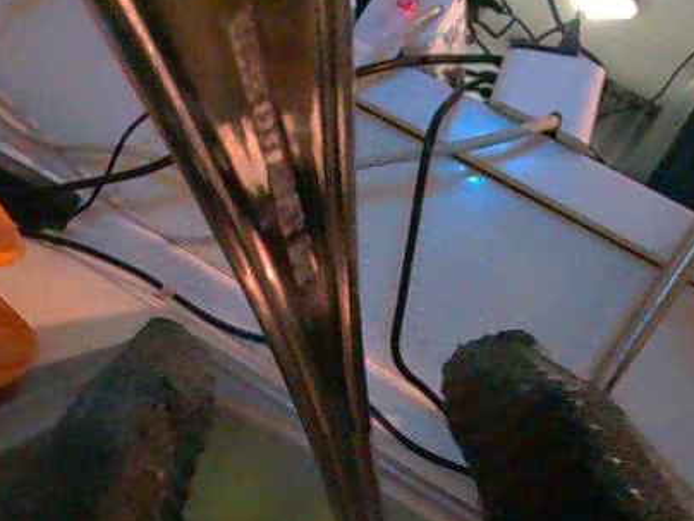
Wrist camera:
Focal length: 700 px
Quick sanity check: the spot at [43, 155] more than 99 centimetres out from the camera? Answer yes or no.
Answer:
No
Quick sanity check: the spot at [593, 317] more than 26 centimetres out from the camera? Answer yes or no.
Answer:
Yes
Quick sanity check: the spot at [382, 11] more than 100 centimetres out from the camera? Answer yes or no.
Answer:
No
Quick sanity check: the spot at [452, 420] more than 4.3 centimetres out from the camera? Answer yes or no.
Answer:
Yes
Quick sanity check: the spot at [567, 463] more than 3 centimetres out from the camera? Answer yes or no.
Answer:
Yes
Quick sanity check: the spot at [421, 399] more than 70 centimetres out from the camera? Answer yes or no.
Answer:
No
